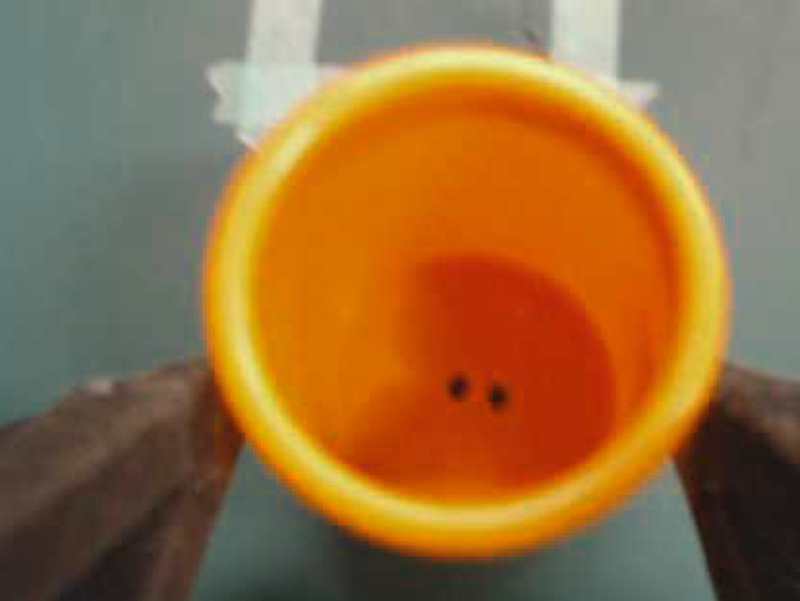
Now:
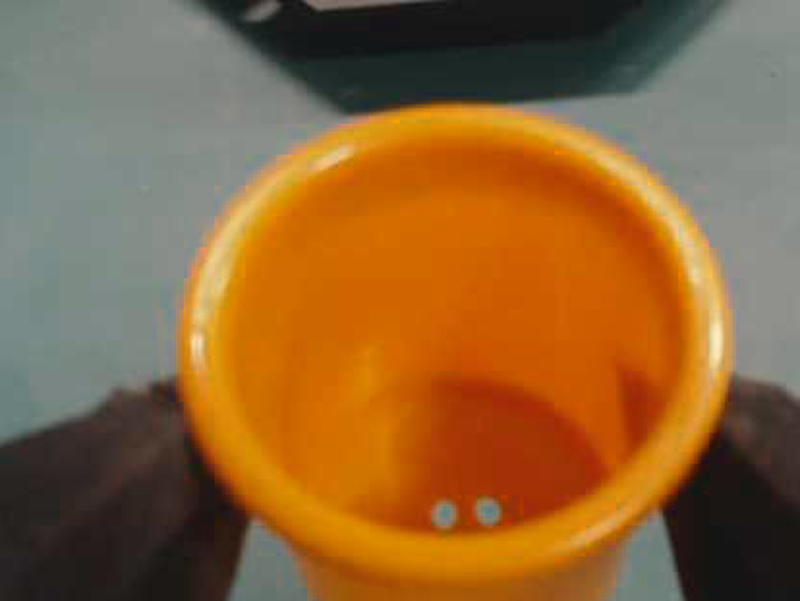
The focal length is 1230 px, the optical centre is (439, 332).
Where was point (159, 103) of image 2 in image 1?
out of view
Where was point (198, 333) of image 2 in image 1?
moved
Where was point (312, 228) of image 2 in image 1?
moved
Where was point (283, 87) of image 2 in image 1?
out of view
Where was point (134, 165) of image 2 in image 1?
out of view
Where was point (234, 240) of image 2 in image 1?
moved
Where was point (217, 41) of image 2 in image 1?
out of view
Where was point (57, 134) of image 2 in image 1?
out of view
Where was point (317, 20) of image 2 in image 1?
out of view
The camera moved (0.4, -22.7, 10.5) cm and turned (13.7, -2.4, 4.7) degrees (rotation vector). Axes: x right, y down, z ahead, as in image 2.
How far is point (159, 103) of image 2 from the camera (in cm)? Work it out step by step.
In image 1: out of view, so can't triangulate
Depth ≈ 33.3 cm
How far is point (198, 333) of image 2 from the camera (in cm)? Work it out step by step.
In image 1: it moved, so can't triangulate
Depth ≈ 12.1 cm
